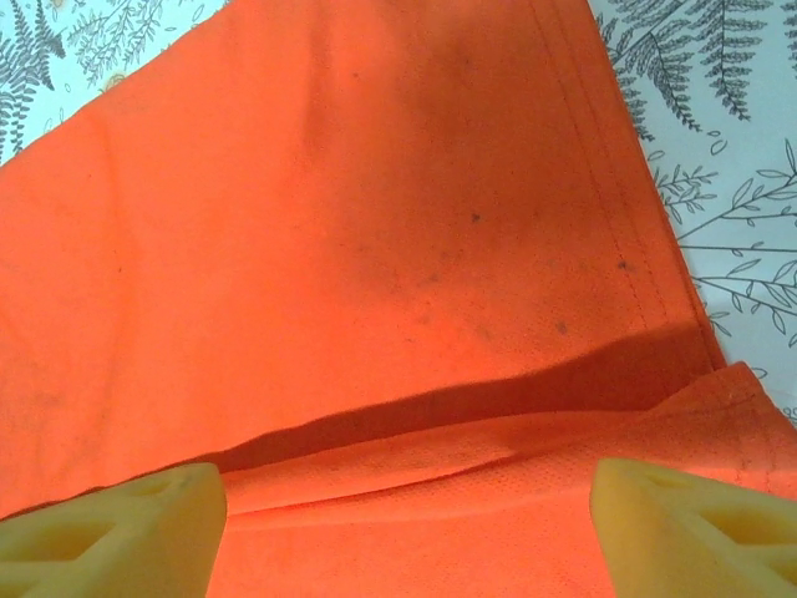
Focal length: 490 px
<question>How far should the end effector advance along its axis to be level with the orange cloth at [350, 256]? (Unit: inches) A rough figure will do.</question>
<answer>4 inches forward.</answer>
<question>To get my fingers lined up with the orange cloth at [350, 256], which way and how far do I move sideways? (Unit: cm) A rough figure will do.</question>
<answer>That's 2 centimeters to the left.</answer>
